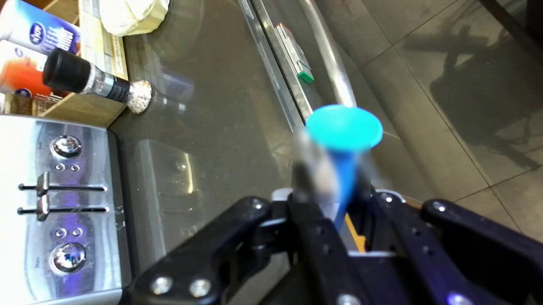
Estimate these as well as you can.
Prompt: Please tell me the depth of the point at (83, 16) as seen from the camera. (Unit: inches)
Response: 23.3 in

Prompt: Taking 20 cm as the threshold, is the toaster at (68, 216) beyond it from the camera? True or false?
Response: True

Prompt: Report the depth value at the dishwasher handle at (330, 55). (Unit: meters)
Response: 0.432 m

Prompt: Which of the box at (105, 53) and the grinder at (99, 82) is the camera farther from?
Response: The box

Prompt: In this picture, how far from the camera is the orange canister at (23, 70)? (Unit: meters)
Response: 0.477 m

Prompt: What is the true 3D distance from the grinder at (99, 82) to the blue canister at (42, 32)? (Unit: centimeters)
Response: 16.7 cm

